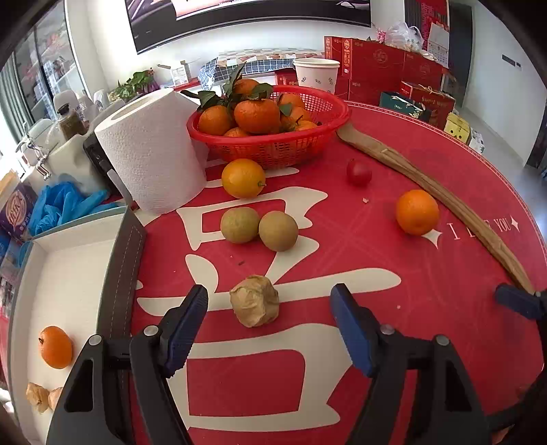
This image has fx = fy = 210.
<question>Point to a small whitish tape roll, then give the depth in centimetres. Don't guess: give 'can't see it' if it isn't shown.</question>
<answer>can't see it</answer>
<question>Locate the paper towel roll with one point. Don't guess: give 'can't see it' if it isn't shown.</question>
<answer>(154, 151)</answer>
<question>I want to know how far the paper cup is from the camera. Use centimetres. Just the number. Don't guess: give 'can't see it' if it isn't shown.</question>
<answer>23.0</answer>
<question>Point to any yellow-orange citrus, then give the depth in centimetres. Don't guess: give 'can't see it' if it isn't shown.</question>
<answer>(243, 178), 15.6 cm</answer>
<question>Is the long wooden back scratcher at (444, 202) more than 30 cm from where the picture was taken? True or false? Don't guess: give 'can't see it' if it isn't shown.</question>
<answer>false</answer>
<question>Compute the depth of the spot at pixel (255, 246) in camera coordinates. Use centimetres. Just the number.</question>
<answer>14.9</answer>
